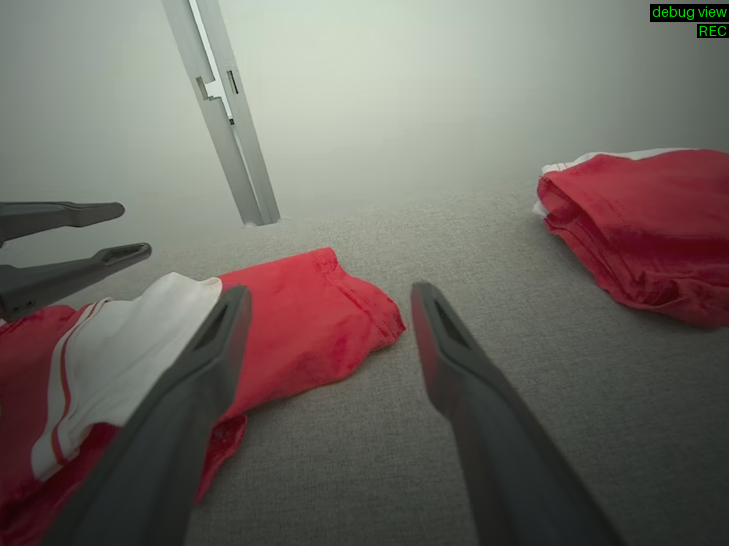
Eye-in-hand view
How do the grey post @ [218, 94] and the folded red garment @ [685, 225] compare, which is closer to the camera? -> folded red garment
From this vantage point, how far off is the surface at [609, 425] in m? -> 0.197
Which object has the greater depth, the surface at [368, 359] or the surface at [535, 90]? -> surface at [535, 90]
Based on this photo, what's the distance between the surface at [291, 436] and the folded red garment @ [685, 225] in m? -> 0.247
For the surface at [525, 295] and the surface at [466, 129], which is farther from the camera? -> surface at [466, 129]
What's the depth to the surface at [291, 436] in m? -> 0.208
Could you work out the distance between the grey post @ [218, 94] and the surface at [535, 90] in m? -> 0.508
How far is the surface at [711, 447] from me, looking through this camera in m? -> 0.184
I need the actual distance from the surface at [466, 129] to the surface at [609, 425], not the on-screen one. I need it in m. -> 0.584
